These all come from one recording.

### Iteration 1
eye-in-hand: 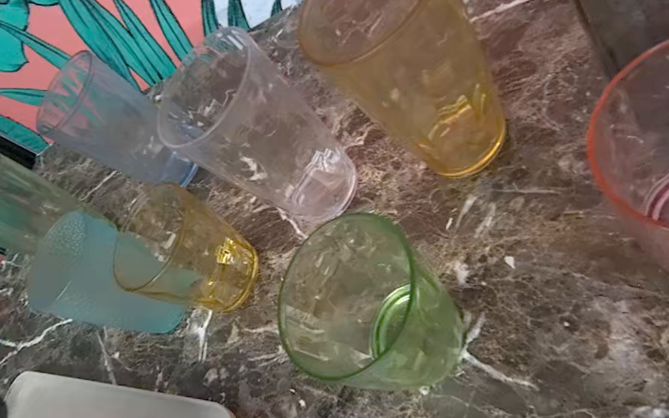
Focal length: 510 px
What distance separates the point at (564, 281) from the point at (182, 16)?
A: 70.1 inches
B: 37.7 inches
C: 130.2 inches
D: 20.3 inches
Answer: D: 20.3 inches
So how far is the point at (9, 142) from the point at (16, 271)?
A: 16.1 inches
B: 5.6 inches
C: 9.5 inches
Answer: C: 9.5 inches
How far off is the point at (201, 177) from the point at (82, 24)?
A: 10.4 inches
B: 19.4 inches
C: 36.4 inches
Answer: A: 10.4 inches

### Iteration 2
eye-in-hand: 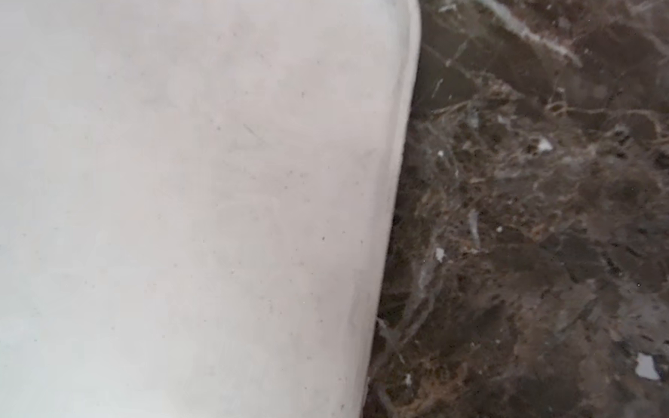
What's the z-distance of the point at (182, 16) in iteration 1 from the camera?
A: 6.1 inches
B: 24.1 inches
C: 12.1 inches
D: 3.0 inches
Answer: B: 24.1 inches

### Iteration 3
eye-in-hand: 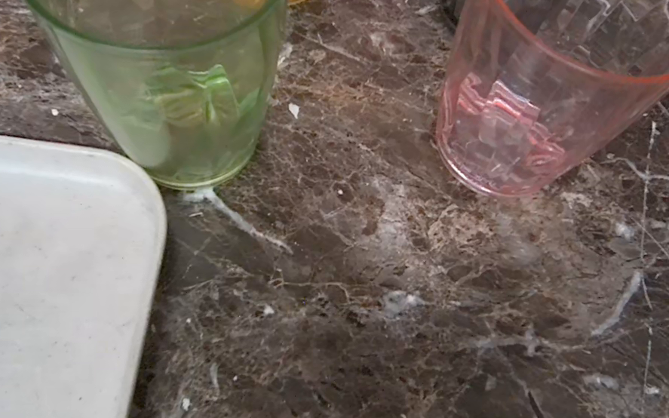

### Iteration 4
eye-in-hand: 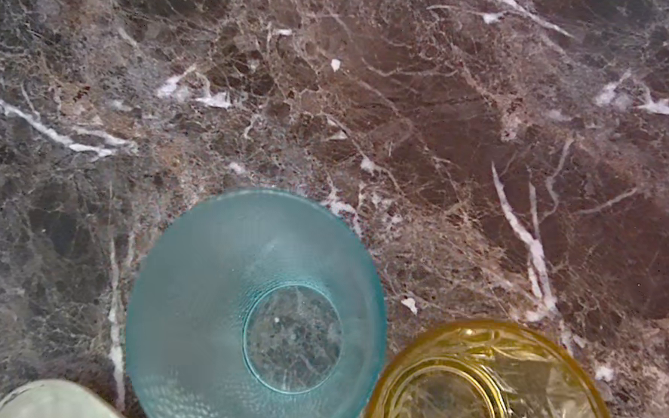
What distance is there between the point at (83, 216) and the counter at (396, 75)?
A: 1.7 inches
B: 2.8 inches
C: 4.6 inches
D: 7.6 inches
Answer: D: 7.6 inches
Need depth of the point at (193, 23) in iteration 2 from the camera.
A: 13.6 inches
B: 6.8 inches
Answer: B: 6.8 inches
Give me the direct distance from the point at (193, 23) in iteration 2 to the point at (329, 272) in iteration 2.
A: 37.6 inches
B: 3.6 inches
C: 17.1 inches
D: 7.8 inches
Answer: B: 3.6 inches
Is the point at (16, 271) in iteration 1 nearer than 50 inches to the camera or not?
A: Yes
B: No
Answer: A: Yes
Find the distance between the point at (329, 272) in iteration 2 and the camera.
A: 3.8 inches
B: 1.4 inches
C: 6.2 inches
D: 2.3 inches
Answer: C: 6.2 inches
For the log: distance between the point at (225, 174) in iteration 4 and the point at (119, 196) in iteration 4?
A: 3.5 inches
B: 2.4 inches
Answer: B: 2.4 inches
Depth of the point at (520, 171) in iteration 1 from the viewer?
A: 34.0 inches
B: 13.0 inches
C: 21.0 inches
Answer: B: 13.0 inches
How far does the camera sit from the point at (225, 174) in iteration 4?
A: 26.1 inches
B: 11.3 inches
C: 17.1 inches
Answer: B: 11.3 inches
